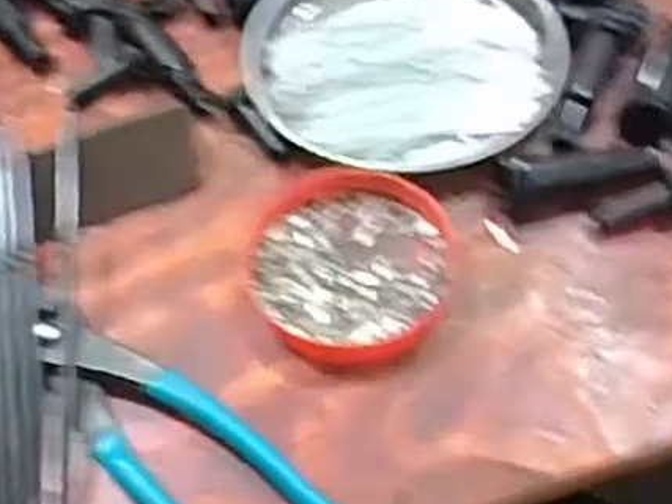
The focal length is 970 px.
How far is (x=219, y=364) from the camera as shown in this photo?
0.375 metres

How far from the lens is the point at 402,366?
1.212 feet

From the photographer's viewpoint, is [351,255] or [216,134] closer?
[351,255]

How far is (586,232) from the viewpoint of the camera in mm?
398

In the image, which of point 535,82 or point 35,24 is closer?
point 535,82

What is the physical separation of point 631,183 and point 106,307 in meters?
0.218

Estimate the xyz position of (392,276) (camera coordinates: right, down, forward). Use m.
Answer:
(0.022, 0.010, 0.384)

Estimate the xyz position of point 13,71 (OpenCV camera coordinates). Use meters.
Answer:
(-0.158, -0.088, 0.473)

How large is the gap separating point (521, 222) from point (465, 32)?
0.341ft

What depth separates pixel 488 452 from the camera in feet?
1.136

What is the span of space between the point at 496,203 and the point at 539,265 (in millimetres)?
32

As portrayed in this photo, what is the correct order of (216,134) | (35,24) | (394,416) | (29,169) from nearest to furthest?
(394,416), (29,169), (216,134), (35,24)

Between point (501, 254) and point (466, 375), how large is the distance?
0.055 metres

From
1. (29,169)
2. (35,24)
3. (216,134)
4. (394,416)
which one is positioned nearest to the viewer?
(394,416)

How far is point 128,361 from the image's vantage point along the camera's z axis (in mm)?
361

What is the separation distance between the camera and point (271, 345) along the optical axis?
0.378 m

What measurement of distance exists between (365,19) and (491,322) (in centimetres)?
17.0

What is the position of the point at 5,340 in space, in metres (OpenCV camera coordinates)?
(-0.126, 0.034, 0.364)

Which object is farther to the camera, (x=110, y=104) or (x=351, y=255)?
(x=110, y=104)

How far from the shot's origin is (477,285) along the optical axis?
0.384 m

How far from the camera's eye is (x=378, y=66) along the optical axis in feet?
1.474

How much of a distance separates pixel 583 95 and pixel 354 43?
0.108m

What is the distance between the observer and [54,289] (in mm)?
378
